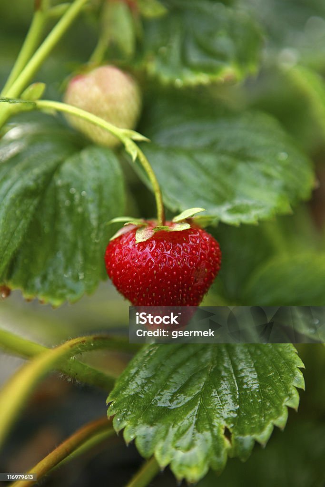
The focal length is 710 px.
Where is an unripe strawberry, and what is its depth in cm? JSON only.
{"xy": [104, 102], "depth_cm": 24.1}
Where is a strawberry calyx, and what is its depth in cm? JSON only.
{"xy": [153, 228], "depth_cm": 19.2}
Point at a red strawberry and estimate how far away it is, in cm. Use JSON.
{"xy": [163, 265], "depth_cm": 19.0}
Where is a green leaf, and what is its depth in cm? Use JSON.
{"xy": [204, 402], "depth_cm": 18.7}
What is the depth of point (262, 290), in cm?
25.0
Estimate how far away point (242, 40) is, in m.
0.278
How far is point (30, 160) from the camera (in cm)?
23.1
